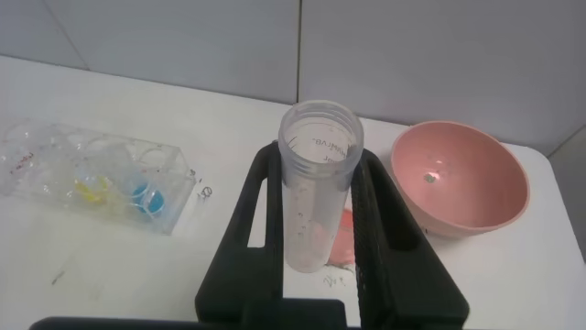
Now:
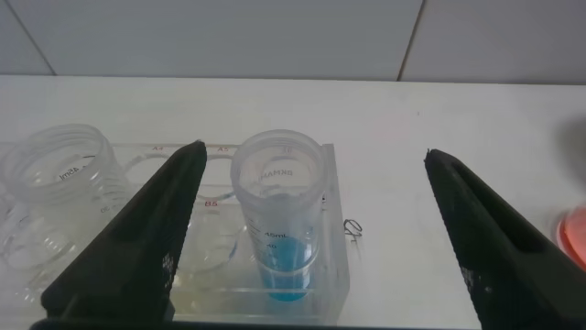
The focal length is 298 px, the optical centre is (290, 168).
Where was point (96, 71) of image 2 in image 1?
[109, 70]
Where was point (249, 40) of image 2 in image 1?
[195, 66]
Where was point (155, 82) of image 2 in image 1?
[142, 82]
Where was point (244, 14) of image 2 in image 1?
[190, 50]
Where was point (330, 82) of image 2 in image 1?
[250, 97]
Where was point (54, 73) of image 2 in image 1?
[88, 68]
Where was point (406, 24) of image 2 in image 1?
[291, 69]
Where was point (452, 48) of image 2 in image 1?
[327, 88]
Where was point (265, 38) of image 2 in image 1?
[204, 65]
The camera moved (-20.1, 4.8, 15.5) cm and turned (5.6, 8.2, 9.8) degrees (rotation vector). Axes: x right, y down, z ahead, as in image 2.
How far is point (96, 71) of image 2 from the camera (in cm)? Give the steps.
In image 1: (109, 70)
Lens distortion: small
With the camera's turn undone = (109, 70) rotated by (-5.6, -8.2, -9.8) degrees = (37, 131)
Parallax in y = 131 - 71 = 60 px
Pixels from centre = 131 - 168 = -37 px
Depth = (focal length * move down - pixels from centre * move ahead) / parallax = (298 * 4.8 - (-37) * 15.5) / 60 = (1430.4 - (-573.5)) / 60 = 2003.9 / 60 = 33.4 cm
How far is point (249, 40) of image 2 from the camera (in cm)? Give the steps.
In image 1: (195, 66)
Lens distortion: small
With the camera's turn undone = (195, 66) rotated by (-5.6, -8.2, -9.8) degrees = (134, 114)
Parallax in x = 134 - 249 = -115 px
Pixels from centre = 134 - 290 = -156 px
Depth = (focal length * move right - pixels from centre * move ahead) / parallax = (298 * (-20.1) - (-156) * 15.5) / (-115) = (-5989.8 - (-2418)) / (-115) = -3571.8 / (-115) = 31.1 cm
